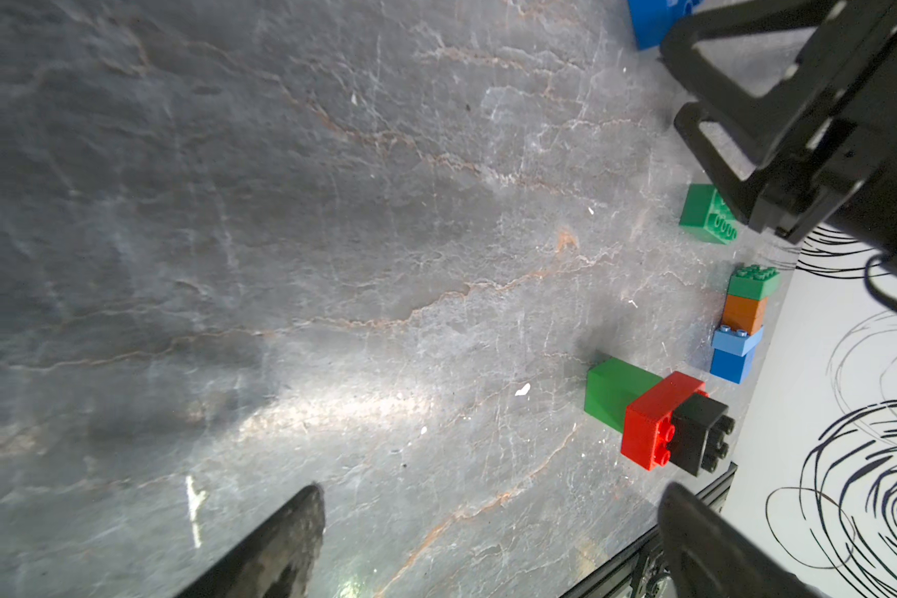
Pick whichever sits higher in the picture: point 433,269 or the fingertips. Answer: point 433,269
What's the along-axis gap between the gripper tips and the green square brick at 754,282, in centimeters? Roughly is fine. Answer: 28
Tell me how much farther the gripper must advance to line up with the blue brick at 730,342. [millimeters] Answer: 262
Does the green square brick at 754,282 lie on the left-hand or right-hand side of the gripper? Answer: right
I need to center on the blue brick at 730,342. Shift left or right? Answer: right
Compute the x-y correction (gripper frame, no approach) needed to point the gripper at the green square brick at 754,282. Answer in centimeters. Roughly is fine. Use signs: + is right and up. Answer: 29, -6
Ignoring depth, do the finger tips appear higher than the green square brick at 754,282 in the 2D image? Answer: no
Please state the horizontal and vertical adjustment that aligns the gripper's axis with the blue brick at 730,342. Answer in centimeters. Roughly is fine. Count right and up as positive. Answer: 27, -12
